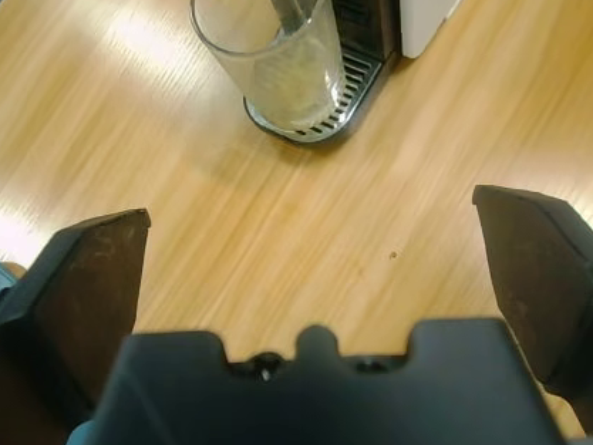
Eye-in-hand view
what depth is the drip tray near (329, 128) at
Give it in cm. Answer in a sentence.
The z-distance from the camera to the drip tray near (329, 128) is 28.3 centimeters.
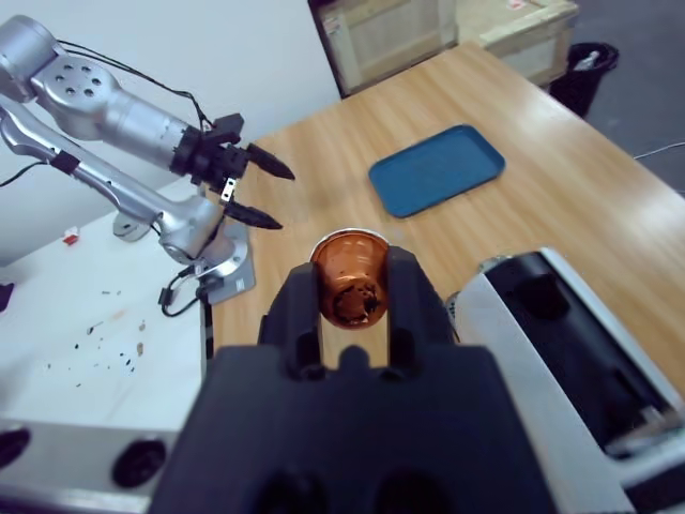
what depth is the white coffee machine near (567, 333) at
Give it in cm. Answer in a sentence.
The z-distance from the camera to the white coffee machine near (567, 333) is 22.8 centimeters.
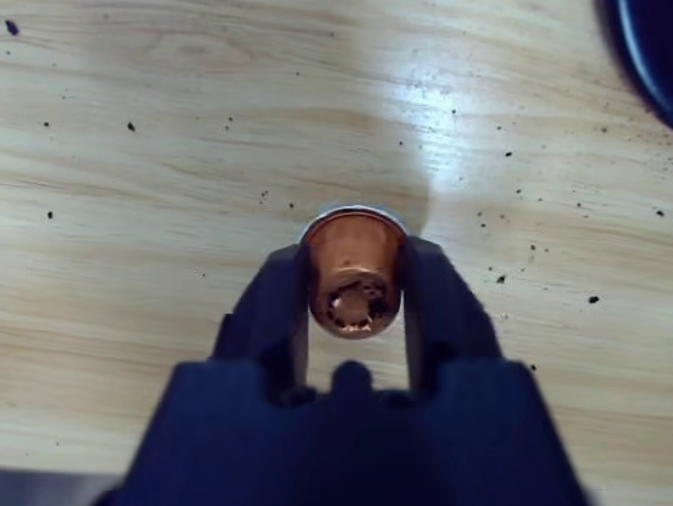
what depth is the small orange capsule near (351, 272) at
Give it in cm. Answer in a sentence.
The z-distance from the camera to the small orange capsule near (351, 272) is 10.1 centimeters.
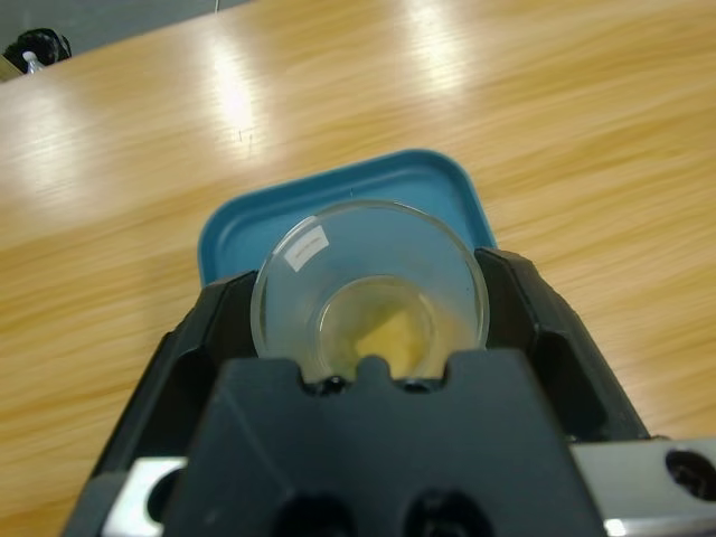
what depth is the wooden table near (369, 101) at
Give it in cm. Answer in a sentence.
The z-distance from the camera to the wooden table near (369, 101) is 23.5 centimeters.
